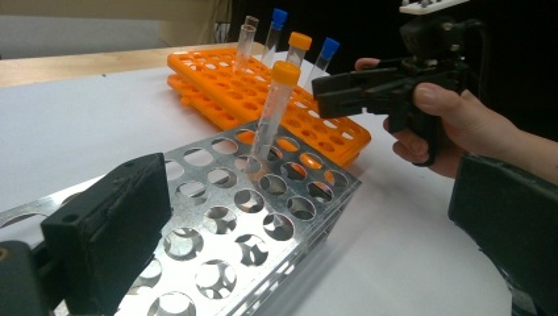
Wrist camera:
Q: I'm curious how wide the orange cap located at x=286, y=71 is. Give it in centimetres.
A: ~1.9 centimetres
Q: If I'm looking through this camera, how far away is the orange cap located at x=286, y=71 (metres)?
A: ~0.202 metres
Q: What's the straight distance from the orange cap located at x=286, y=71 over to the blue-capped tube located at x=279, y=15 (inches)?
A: ~6.6 inches
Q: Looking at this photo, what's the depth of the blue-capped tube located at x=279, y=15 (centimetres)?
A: ~33.1 centimetres
